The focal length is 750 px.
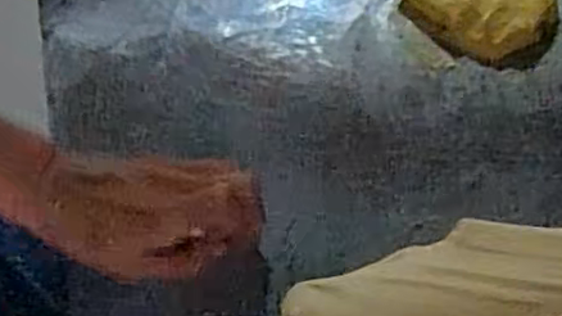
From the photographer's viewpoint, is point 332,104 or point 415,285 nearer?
point 415,285

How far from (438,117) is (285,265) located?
0.465ft

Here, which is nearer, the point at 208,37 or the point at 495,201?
the point at 495,201

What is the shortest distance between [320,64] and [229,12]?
0.244 ft

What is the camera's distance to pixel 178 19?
53.8 centimetres

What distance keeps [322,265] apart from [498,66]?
7.06 inches

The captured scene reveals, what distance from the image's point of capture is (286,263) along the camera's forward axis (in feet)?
1.57

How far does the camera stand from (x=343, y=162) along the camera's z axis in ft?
1.64

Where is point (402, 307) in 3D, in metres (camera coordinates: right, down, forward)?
(0.074, 0.092, 0.455)

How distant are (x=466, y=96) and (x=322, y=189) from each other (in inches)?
4.54

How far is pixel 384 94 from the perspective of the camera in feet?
1.67

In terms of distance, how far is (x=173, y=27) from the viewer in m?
0.54

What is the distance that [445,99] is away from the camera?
19.74 inches

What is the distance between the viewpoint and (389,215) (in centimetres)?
48.6

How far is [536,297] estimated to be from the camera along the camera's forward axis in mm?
447

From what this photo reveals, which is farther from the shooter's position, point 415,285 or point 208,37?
point 208,37

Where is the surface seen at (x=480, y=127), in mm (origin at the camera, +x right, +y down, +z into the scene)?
(133, -21, 494)

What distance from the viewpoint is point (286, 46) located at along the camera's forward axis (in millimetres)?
525

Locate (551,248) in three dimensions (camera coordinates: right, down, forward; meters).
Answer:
(0.170, 0.057, 0.459)

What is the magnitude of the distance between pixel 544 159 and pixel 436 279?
110mm

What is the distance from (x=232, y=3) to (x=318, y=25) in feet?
0.20
